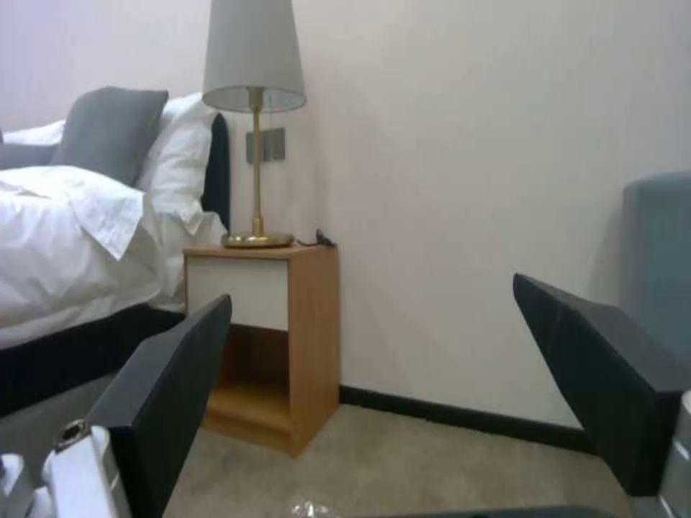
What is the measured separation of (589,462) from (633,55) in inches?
32.07

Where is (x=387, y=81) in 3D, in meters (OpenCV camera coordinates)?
(0.141, -0.425, 1.158)

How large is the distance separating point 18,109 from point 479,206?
8.221 feet

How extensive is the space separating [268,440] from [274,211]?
624 mm

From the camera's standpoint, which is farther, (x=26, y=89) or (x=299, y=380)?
(x=26, y=89)

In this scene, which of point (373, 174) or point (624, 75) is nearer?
point (624, 75)

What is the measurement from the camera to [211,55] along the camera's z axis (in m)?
1.019

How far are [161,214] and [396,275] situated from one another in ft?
2.586

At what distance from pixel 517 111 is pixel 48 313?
4.087ft

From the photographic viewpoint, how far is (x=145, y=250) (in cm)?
92.9

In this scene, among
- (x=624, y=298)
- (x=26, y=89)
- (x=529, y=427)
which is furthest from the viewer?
(x=26, y=89)

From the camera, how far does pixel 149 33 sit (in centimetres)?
157.3

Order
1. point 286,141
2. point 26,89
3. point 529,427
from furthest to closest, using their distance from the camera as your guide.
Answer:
point 26,89 > point 286,141 > point 529,427

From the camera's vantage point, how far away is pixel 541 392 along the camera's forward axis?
1.028 m

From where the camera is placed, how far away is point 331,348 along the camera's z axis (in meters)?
1.198

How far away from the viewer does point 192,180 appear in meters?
1.284

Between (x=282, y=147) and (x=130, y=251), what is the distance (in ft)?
1.971

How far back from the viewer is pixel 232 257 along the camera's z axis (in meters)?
1.013

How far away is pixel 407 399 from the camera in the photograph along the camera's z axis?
118.3cm

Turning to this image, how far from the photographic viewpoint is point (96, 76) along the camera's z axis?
1.731 metres

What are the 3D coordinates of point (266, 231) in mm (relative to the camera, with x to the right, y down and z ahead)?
(-301, -68, 1374)

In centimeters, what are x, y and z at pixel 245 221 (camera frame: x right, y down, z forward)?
(-39.4, -9.9, 140.6)

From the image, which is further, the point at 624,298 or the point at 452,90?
the point at 452,90
